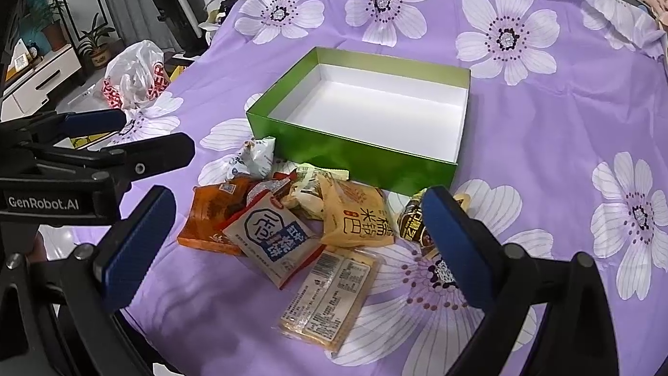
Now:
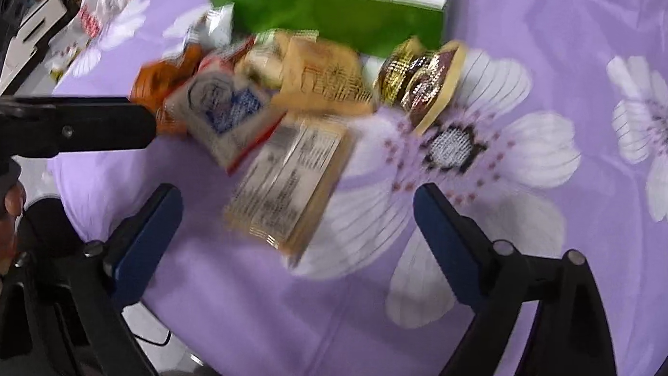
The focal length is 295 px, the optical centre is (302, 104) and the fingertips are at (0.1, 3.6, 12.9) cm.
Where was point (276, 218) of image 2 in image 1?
[323, 326]
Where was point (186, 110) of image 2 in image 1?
[244, 240]
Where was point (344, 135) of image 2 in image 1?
[373, 263]
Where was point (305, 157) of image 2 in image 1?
[344, 282]
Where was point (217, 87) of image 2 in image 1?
[269, 221]
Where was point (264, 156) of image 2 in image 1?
[312, 281]
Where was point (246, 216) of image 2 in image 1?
[300, 325]
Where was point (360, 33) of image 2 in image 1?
[384, 170]
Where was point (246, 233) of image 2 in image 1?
[300, 336]
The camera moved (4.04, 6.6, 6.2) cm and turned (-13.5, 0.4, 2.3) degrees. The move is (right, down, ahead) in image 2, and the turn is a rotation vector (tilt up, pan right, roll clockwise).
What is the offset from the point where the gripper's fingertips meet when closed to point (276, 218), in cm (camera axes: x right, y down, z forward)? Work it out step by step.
In image 1: (323, 326)
Lens distortion: too large to triangulate
Estimated depth ≈ 17.6 cm
Right of the camera ≈ -1.7 cm
Down from the camera ≈ 7.2 cm
Offset = (right, down, depth) - fingertips = (-1.7, 7.2, 17.6) - (0.1, 3.6, 12.9) = (-1.8, 3.6, 4.7) cm
Between the fingers? no
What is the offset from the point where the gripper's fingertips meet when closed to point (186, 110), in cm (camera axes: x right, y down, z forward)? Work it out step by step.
In image 1: (244, 240)
Lens distortion: large, but it has little effect on this depth
With the camera's turn undone = (244, 240) rotated by (13.5, -0.4, -2.3) degrees = (250, 165)
Shift in x = 250 - 186 = 64 px
Pixels from centre = 250 - 302 = -52 px
Depth = (focal length × move right - pixels from centre × move ahead) / shift = (295 × 4.04 - (-52) × 6.2) / 64 = (1191.8 - (-322.4)) / 64 = 1514.2 / 64 = 23.7 cm
Right of the camera ≈ -9.8 cm
Down from the camera ≈ 0.5 cm
Offset = (right, down, depth) - fingertips = (-9.8, 0.5, 23.7) - (0.1, 3.6, 12.9) = (-9.9, -3.1, 10.8) cm
Between the fingers? no
